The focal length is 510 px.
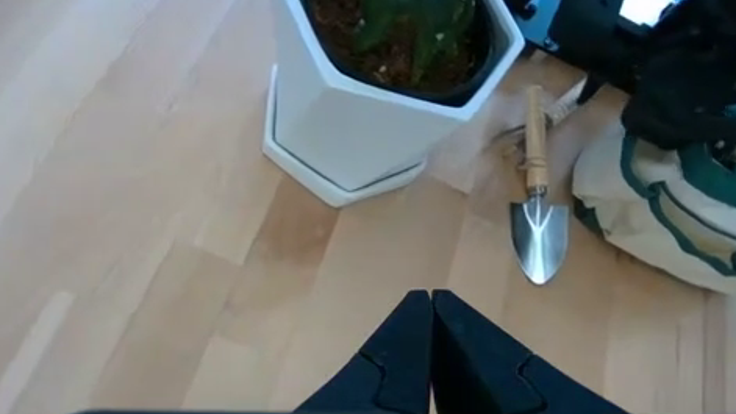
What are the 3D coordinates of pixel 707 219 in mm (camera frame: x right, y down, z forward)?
(223, 8, 325)

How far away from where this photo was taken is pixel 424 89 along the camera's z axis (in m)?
0.284

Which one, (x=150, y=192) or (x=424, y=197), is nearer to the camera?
(x=150, y=192)

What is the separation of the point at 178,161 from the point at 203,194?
2.9cm

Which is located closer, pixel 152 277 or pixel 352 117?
pixel 352 117

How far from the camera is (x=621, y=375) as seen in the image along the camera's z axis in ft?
1.257

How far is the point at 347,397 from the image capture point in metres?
0.061

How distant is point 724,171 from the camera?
31.1 cm

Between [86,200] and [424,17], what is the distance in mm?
235

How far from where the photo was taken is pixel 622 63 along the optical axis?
37.9 cm

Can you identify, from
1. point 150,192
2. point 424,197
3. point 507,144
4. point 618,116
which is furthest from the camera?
point 618,116

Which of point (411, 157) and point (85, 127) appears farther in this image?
point (85, 127)

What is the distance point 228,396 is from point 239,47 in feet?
0.848

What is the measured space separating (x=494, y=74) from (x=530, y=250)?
0.564 ft

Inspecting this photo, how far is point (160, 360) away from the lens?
299 millimetres

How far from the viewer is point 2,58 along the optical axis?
0.344 metres

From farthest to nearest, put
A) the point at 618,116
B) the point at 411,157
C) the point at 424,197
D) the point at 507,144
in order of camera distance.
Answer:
the point at 618,116 → the point at 507,144 → the point at 424,197 → the point at 411,157

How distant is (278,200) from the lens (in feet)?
1.182

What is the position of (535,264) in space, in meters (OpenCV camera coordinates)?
(0.132, 0.046, 0.394)

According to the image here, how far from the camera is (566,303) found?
1.295 feet

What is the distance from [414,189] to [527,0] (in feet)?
0.728

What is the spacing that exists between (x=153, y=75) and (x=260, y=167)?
10.2 centimetres

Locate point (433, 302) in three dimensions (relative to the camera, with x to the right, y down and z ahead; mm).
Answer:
(13, 18, 97)
